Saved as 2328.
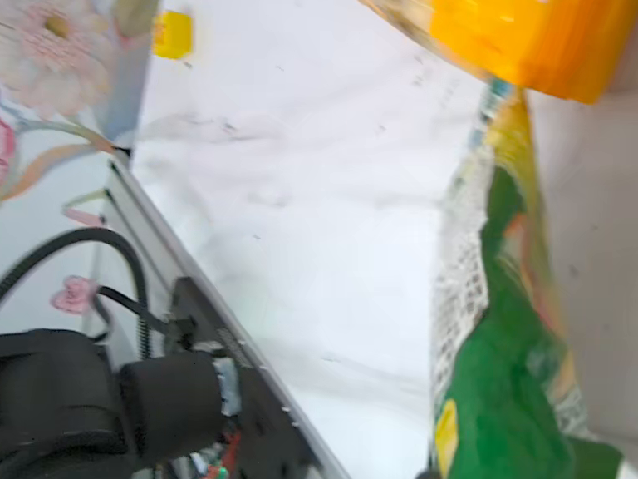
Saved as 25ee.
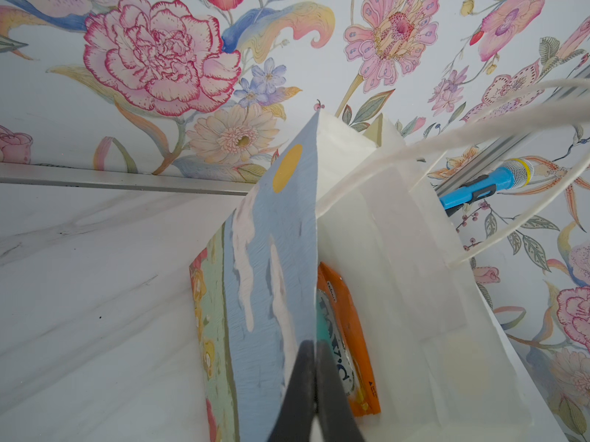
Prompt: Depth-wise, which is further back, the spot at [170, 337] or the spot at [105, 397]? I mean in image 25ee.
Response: The spot at [170, 337] is further.

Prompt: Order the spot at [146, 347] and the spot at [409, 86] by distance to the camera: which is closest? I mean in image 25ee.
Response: The spot at [146, 347] is closer to the camera.

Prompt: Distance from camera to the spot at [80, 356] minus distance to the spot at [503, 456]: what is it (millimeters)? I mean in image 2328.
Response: The spot at [80, 356] sits 282 millimetres further back.

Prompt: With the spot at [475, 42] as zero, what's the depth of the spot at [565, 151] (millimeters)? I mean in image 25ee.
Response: Roughly 138 millimetres farther from the camera.

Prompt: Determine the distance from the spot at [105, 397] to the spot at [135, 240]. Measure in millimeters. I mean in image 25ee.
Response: Around 159 millimetres, point to point.

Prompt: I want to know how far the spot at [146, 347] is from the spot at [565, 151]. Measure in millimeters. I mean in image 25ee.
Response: The distance is about 864 millimetres.

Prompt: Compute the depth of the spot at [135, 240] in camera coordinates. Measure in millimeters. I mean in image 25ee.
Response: Close to 338 millimetres.

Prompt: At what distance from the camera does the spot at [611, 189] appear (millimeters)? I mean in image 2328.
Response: 184 millimetres from the camera.

